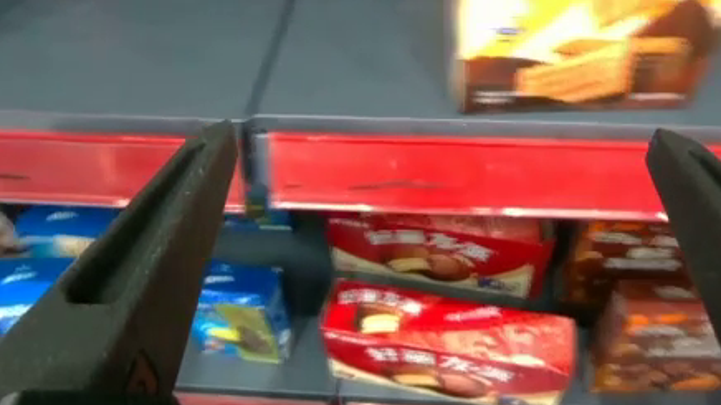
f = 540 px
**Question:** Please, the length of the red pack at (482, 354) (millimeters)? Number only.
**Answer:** 242

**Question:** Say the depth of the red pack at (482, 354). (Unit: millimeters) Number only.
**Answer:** 513

